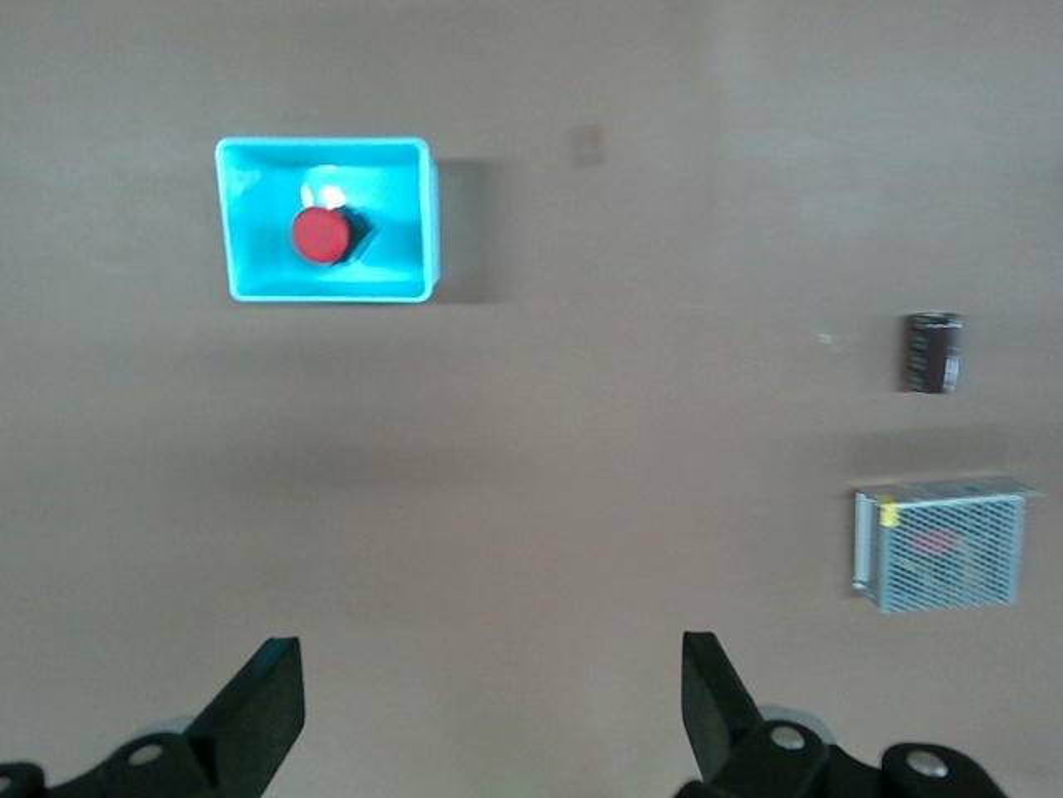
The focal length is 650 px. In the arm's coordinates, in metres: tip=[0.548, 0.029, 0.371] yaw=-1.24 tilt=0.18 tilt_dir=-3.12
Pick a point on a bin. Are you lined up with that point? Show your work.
Bin: at (333, 293)
Going straight down, the gripper lands at: (548, 362)
Error right in the image ≈ -0.157 m
Error up in the image ≈ 0.063 m
Image right, in the arm's axes = (cos(yaw), sin(yaw)) = (cos(-1.24), sin(-1.24)) = (0.325, -0.946)
Image up, in the arm's axes = (-sin(yaw), cos(yaw)) = (0.946, 0.325)
Move = error right × image right + error up × image up = -0.157 × (0.325, -0.946) + 0.063 × (0.946, 0.325) = (0.009, 0.169) m
Goal = tip + move = (0.548, 0.029) + (0.009, 0.169) = (0.557, 0.198) m
Distance to move = √(0.009² + 0.169²) = 0.169 m
Lined up (within 0.02 m)? 0.169 ≥ 0.02, so no
